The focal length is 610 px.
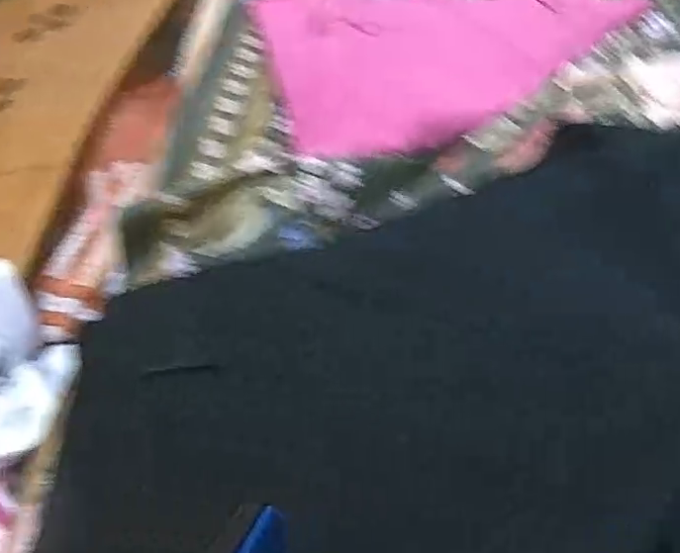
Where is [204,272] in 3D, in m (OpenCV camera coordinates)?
(-0.059, -0.003, 0.260)

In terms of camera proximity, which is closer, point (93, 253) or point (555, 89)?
point (555, 89)

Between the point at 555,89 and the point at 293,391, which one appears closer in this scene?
the point at 293,391

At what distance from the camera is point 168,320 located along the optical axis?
0.816ft

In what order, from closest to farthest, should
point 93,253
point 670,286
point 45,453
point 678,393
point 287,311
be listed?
point 678,393, point 670,286, point 287,311, point 45,453, point 93,253

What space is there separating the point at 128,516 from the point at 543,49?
37.1 cm

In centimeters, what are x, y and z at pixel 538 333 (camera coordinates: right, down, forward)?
(6.0, 1.7, 17.7)

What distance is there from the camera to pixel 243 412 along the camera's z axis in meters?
0.205

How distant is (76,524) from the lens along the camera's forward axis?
0.203 metres

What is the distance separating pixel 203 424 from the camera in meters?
0.209

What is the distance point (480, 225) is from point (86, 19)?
1.813ft

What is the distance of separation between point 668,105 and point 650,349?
165mm

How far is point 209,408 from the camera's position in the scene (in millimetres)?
214

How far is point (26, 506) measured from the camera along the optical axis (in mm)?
236

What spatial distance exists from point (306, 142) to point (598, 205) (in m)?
0.198

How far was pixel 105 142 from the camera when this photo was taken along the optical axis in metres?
0.490

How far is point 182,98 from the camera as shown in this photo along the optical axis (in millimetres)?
400

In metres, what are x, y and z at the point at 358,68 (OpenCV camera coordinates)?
(0.007, -0.135, 0.382)

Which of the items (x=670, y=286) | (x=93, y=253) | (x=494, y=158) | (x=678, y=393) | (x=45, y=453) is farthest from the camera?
(x=93, y=253)

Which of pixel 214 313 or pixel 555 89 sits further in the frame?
pixel 555 89

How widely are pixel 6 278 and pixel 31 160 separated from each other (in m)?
0.131

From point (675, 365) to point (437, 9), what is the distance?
363mm

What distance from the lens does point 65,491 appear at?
22.1cm
